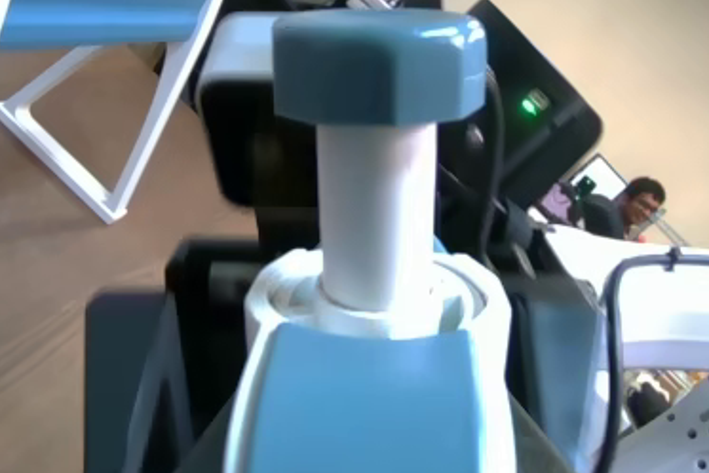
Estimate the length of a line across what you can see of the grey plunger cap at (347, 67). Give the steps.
Actual span ≈ 2.6 cm
Endpoints: (274, 67), (485, 67)
Span in the image = 485 - 274 = 211 px
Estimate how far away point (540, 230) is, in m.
0.281
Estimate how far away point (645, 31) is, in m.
4.616
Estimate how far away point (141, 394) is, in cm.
13.2
